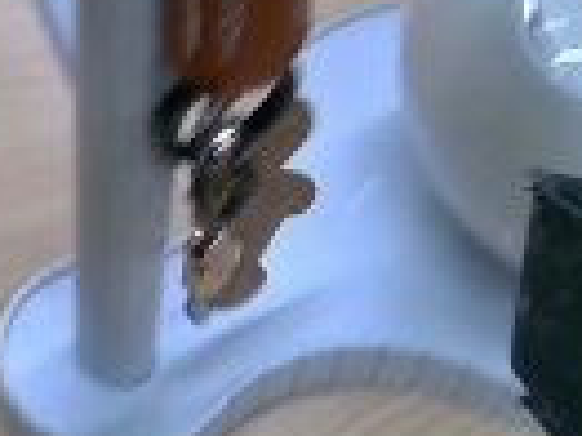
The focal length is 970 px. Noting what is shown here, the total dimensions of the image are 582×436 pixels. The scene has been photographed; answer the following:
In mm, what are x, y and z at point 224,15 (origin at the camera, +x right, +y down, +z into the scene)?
(-11, -32, 154)

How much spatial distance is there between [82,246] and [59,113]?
0.112 m

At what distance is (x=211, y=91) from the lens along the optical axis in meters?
0.164

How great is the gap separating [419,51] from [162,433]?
10.8cm

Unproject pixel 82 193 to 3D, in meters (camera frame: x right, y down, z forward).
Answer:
(-0.041, -0.005, 0.187)

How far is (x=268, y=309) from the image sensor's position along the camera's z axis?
0.244m

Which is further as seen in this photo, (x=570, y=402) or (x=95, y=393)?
(x=95, y=393)

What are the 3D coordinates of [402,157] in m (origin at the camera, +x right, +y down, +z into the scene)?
(0.031, -0.018, 0.297)

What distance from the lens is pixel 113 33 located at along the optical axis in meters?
0.157

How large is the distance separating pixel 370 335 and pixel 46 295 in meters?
0.080

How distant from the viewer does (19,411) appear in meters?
0.210

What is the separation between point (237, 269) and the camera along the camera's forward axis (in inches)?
7.91

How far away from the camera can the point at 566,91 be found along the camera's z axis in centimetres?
20.5

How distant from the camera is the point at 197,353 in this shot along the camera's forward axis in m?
0.230

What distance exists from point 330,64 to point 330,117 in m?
0.028

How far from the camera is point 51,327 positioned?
227mm

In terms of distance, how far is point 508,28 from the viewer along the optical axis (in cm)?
21.1

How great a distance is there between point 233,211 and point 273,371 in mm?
61
